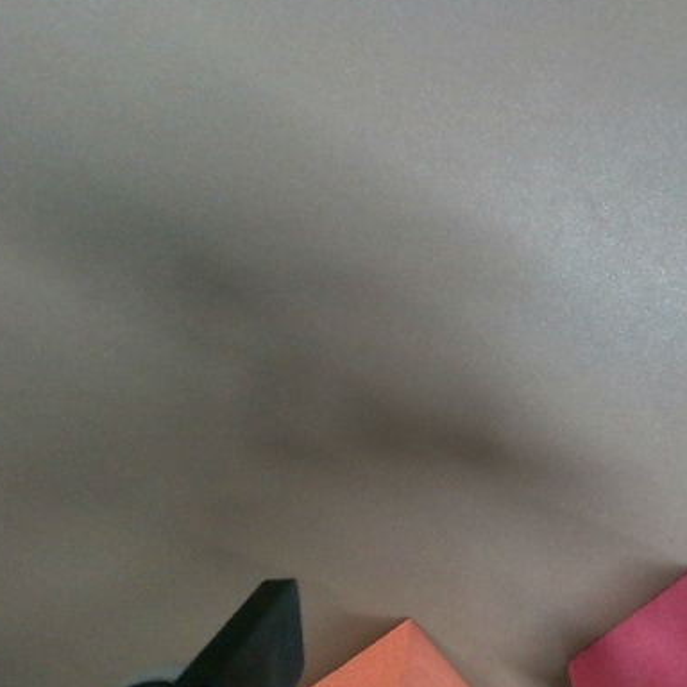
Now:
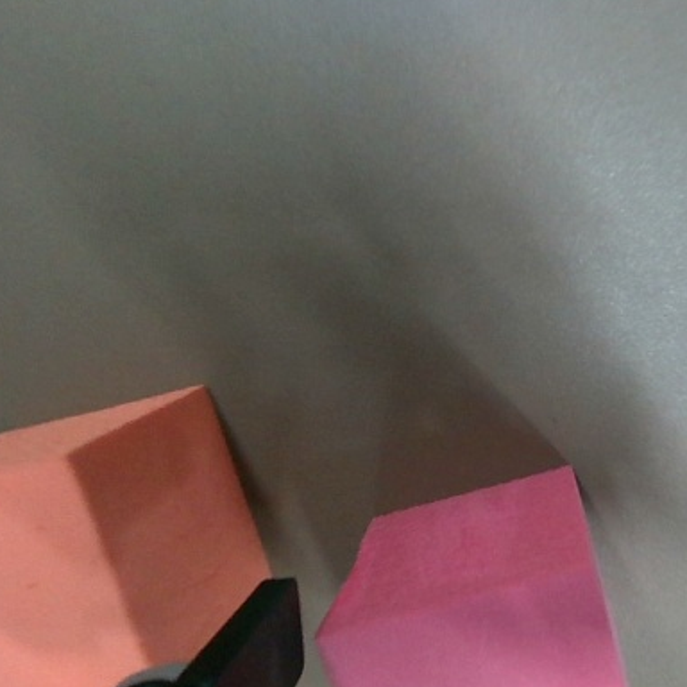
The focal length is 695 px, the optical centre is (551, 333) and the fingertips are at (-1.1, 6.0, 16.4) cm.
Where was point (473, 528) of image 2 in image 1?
[653, 653]
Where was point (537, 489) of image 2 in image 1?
[682, 597]
